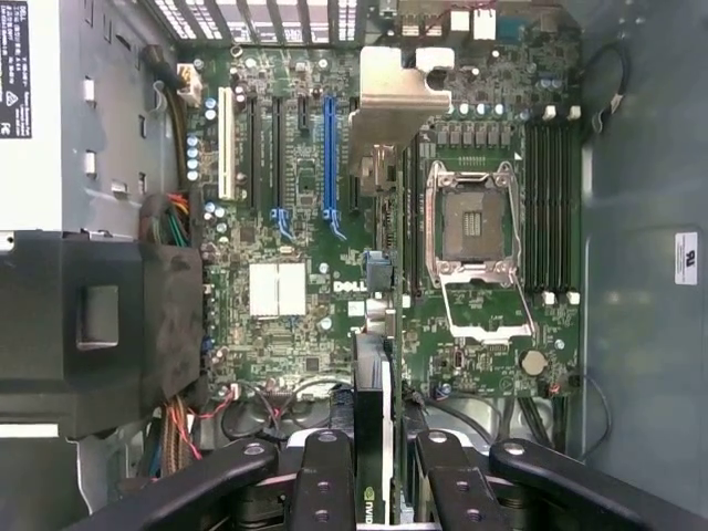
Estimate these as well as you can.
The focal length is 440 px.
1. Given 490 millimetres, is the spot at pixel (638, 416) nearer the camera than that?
Yes
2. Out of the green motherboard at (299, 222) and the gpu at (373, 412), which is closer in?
The gpu
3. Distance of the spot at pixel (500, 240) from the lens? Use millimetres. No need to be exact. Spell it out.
Three hundred fifty-five millimetres
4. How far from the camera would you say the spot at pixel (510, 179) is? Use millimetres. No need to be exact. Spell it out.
Three hundred fifty-four millimetres
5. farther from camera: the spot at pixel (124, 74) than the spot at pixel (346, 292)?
No
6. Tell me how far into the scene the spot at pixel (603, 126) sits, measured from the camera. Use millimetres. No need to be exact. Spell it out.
Three hundred thirty-three millimetres
